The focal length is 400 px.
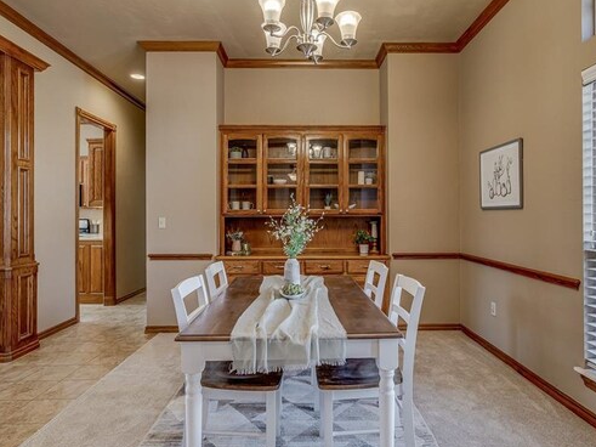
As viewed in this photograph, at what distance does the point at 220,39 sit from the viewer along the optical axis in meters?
4.12

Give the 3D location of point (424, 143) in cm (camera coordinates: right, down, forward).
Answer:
(137, -86, 422)

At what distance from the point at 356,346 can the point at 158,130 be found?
3.46 metres

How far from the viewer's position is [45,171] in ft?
13.7

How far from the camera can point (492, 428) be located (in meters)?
2.32

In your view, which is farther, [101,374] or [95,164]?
[95,164]

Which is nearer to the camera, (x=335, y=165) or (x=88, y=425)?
(x=88, y=425)

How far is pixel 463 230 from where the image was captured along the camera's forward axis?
4.17 meters

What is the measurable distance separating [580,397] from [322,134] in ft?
10.5

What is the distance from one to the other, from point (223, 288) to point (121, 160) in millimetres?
3949

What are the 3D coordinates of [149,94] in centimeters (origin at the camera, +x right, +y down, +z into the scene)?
(-159, -139, 426)

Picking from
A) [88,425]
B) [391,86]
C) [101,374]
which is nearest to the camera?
[88,425]

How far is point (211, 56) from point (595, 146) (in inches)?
141

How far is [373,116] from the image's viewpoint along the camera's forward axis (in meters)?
4.65

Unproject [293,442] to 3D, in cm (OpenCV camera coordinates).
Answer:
(-2, 118, 219)

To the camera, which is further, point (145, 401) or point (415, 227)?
point (415, 227)

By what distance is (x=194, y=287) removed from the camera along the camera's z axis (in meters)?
2.19

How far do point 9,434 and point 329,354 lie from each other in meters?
2.06

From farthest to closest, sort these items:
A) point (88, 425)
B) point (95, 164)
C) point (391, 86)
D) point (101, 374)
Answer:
point (95, 164) → point (391, 86) → point (101, 374) → point (88, 425)

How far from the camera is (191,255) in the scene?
4.28 m

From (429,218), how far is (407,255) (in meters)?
0.47

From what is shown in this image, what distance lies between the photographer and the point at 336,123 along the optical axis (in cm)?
466

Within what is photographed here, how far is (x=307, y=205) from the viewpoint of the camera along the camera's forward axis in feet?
14.6
